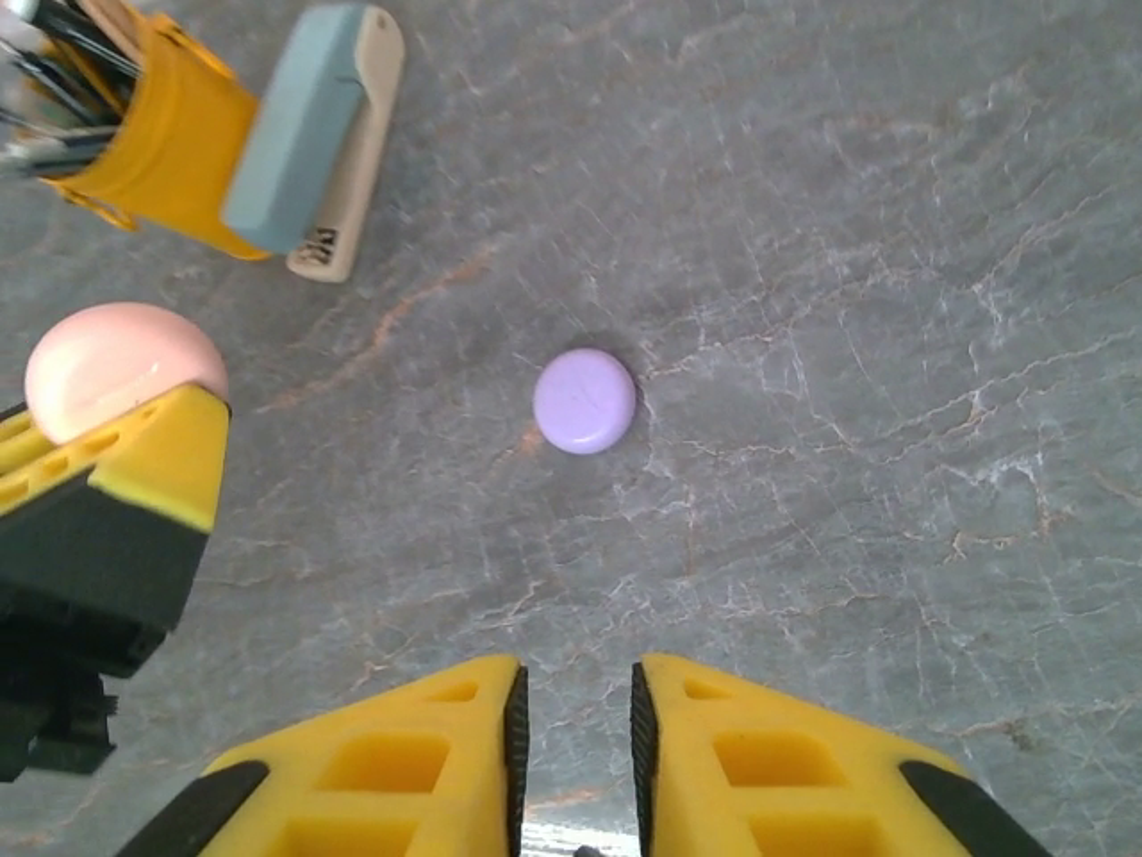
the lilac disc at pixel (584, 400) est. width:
4.9cm
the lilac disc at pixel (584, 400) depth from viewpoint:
31.9cm
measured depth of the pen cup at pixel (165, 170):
34.3cm
